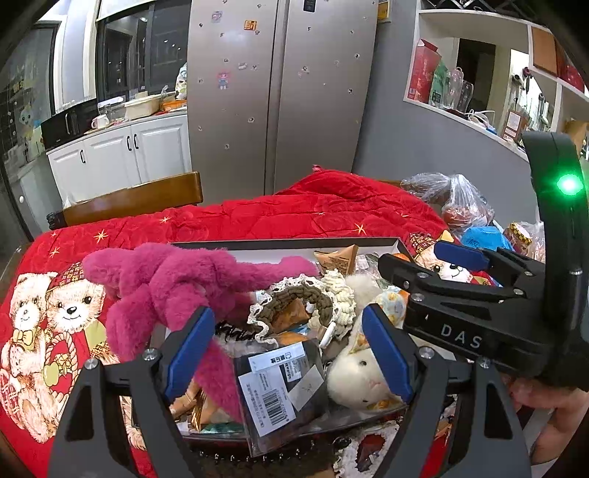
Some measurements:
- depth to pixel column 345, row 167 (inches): 48.0
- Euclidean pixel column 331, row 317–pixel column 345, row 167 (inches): 47.4
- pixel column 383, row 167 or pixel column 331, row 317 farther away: pixel column 383, row 167
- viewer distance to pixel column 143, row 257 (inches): 5.4
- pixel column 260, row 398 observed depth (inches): 4.4
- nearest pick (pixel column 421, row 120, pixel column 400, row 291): pixel column 400, row 291
